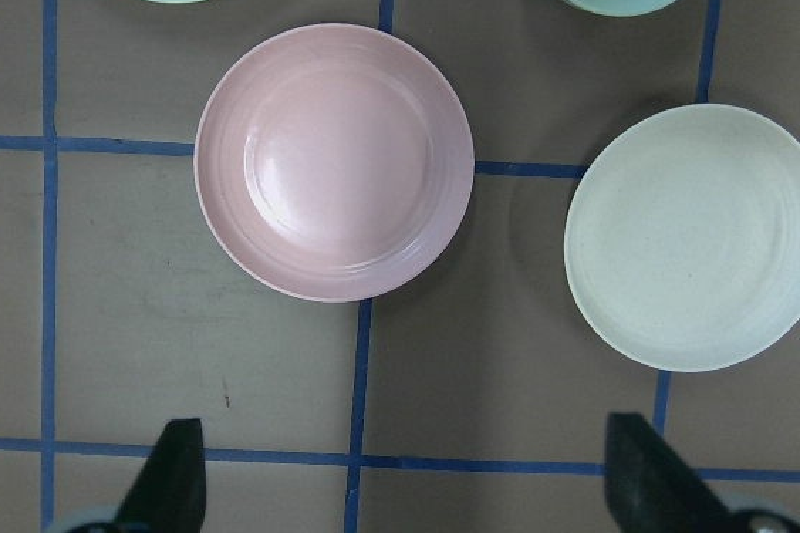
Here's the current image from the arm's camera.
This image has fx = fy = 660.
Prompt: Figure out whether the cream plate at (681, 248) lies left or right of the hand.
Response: right

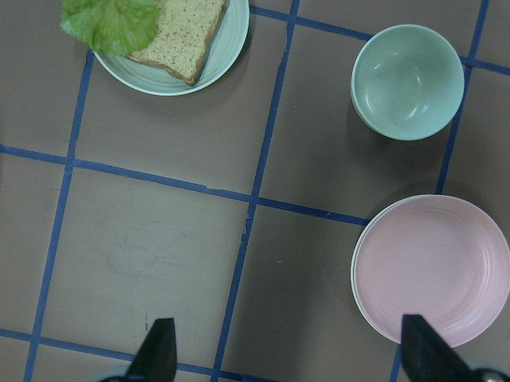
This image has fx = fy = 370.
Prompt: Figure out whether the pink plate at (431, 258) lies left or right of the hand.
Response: right

